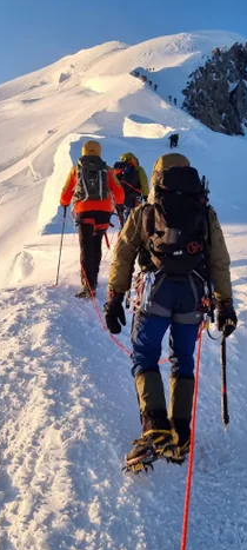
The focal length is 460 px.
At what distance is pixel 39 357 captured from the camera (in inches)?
185

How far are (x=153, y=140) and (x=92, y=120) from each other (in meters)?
9.94

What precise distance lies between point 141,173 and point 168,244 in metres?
6.57

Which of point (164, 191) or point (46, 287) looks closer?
point (164, 191)

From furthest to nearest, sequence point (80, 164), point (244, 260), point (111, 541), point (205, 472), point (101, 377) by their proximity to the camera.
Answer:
point (244, 260) → point (80, 164) → point (101, 377) → point (205, 472) → point (111, 541)

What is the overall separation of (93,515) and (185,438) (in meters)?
0.72

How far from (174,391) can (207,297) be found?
2.31 feet

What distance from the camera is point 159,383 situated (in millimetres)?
3344

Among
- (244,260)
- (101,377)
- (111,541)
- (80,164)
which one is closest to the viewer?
(111,541)

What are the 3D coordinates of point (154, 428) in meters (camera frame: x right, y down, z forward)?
(0.21, 1.00, 3.15)

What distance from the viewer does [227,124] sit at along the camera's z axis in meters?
59.6

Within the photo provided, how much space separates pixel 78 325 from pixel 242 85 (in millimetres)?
67605

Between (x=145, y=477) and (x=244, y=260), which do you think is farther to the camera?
(x=244, y=260)

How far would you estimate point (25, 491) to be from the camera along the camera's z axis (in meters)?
3.13

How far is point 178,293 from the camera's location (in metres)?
3.29

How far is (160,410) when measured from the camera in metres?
3.22

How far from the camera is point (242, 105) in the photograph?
207ft

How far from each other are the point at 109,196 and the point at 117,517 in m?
4.61

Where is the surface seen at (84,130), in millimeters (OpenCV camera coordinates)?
(-2247, -8232, 25473)

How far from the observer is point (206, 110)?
5630cm

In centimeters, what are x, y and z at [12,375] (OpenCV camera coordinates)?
(-101, 90, 439)

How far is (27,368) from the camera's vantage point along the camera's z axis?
450 cm

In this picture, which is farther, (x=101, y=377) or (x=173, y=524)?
(x=101, y=377)
